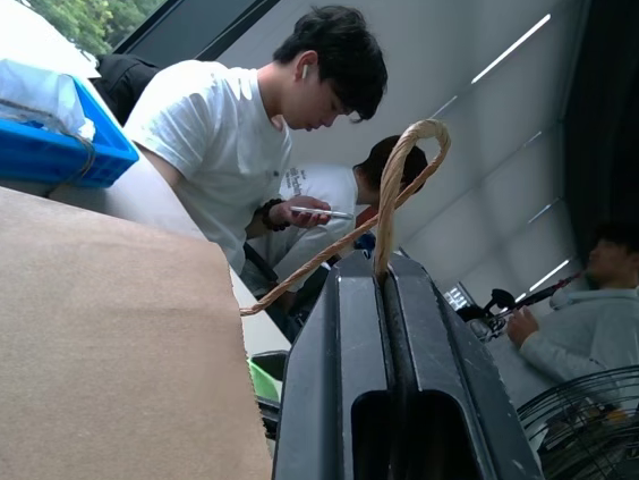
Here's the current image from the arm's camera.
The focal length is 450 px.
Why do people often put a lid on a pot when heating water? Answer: A lid keeps heat and steam in, so the water boils sooner.
Which is further into the scene, the paper bag at (98, 354) or pixel (322, 327)? Reply in plain English. Answer: In this photo, of the paper bag at (98, 354) and pixel (322, 327), the more distant one is the paper bag at (98, 354).
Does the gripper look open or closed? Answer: The gripper looks closed, with its two dark jaws close together around the twisted cord.
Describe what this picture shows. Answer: A tilted view past a dark gripper shows a brown paper bag with a twisted handle, a blue bin, and several people, including one in a white T-shirt looking down at a phone-like device in his hand.
Find the real distance, not the image one, between pixel (373, 300) and pixel (322, 327). Reply in plain English. Answer: The actual distance between pixel (373, 300) and pixel (322, 327) is close to 0.4 inches.
What distance separates pixel (122, 372) from the camera? Reply in plain English. Answer: The z-distance from the camera to pixel (122, 372) is 6.6 inches.
Measure how far the paper bag at (98, 354) and pixel (41, 240) are from each other. Reply in plain English. Answer: The real-world distance between the paper bag at (98, 354) and pixel (41, 240) is approximately 2.0 inches.
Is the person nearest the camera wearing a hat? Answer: No, nothing is on that person's head and their dark hair is uncovered.
